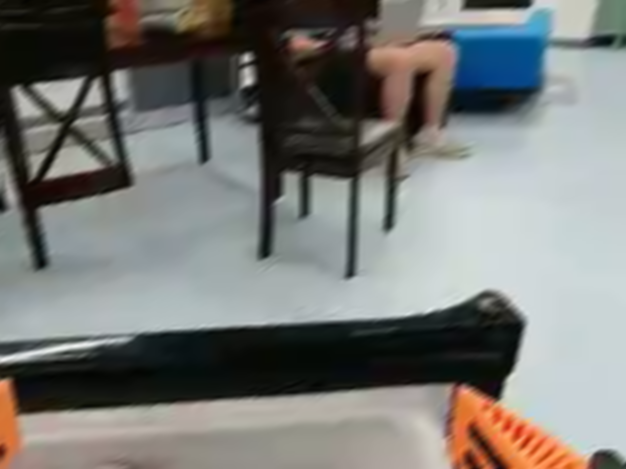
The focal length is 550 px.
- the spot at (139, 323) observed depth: 5 feet
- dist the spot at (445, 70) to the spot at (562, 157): 3 feet
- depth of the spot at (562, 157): 10 feet
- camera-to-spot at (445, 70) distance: 10 feet
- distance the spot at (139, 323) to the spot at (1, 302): 2 feet
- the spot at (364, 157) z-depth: 6 feet
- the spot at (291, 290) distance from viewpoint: 6 feet
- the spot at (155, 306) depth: 6 feet
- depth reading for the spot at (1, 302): 6 feet
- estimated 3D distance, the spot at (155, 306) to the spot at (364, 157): 3 feet
